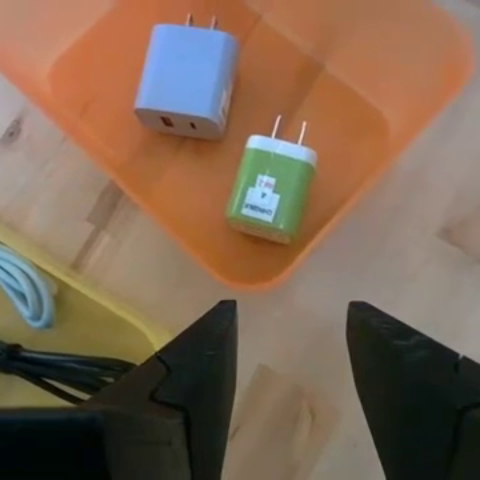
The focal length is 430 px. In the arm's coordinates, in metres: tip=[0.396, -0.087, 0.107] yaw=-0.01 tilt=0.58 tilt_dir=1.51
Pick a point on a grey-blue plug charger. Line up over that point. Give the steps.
Grey-blue plug charger: at (187, 82)
Spot straight below the gripper: (271, 330)
Gap right in the image: about -0.038 m
Gap up in the image: about 0.110 m
Image right, in the arm's axes = (cos(yaw), sin(yaw)) = (cos(-0.01), sin(-0.01)) = (1.000, -0.010)
Image up, in the arm's axes = (-sin(yaw), cos(yaw)) = (0.010, 1.000)
Move = gap right * image right + gap up * image up = -0.038 * (1.000, -0.010) + 0.110 * (0.010, 1.000) = (-0.037, 0.110) m
Target = tip + move = (0.396, -0.087) + (-0.037, 0.110) = (0.359, 0.023) m
Distance to move = sqrt((-0.037)^2 + 0.110^2) = 0.116 m
Lined up before the move (within 0.02 m)? 0.116 >= 0.02, so no
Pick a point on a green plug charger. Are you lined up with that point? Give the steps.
Green plug charger: at (272, 190)
Spot straight below the gripper: (271, 330)
Gap right in the image: about -0.001 m
Gap up in the image: about 0.056 m
Image right, in the arm's axes = (cos(yaw), sin(yaw)) = (cos(-0.01), sin(-0.01)) = (1.000, -0.010)
Image up, in the arm's axes = (-sin(yaw), cos(yaw)) = (0.010, 1.000)
Move = gap right * image right + gap up * image up = -0.001 * (1.000, -0.010) + 0.056 * (0.010, 1.000) = (0.000, 0.056) m
Target = tip + move = (0.396, -0.087) + (0.000, 0.056) = (0.396, -0.031) m
Distance to move = sqrt(0.000^2 + 0.056^2) = 0.056 m
Lined up (within 0.02 m)? 0.056 >= 0.02, so no
